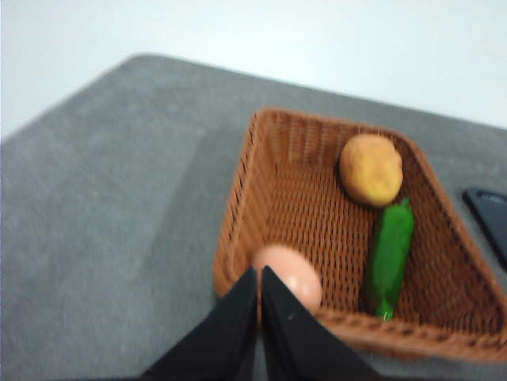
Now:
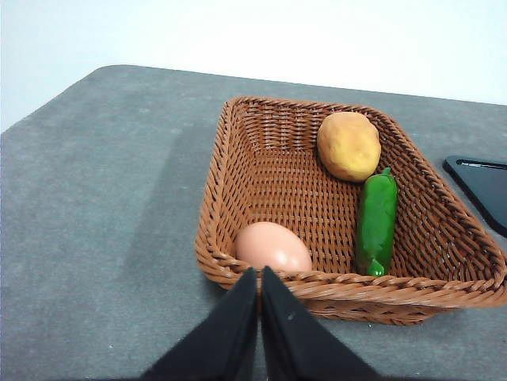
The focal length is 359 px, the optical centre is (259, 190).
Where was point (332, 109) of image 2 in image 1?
[358, 129]
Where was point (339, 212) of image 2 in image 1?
[353, 237]
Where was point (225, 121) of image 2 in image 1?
[251, 133]
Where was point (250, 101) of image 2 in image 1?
[278, 113]
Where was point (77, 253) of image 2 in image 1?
[98, 251]
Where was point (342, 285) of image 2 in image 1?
[350, 327]
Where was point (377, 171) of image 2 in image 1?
[396, 200]
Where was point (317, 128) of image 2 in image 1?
[341, 146]
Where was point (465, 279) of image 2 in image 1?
[470, 328]
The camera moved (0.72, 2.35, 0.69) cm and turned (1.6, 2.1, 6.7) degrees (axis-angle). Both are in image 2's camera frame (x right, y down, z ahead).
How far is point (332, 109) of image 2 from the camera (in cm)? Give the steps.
In image 1: (358, 129)
Lens distortion: small
Corrected for the turn = (358, 129) rotated by (-1.6, -2.1, -6.7) degrees = (337, 130)
Shift in y = 130 - 109 = 21 px
Pixels from centre = 130 - 190 = -60 px
Depth = (focal length * move down - pixels from centre * move ahead) / shift = (359 * 2.35 - (-60) * 0.69) / 21 = (843.65 - (-41.4)) / 21 = 885.05 / 21 = 42.1 cm
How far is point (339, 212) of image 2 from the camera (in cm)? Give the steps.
In image 1: (353, 237)
Lens distortion: small
Corrected for the turn = (353, 237) rotated by (-1.6, -2.1, -6.7) degrees = (345, 236)
Shift in y = 236 - 212 = 24 px
Pixels from centre = 236 - 190 = 46 px
Depth = (focal length * move down - pixels from centre * move ahead) / shift = (359 * 2.35 - 46 * 0.69) / 24 = (843.65 - 31.74) / 24 = 811.91 / 24 = 33.8 cm
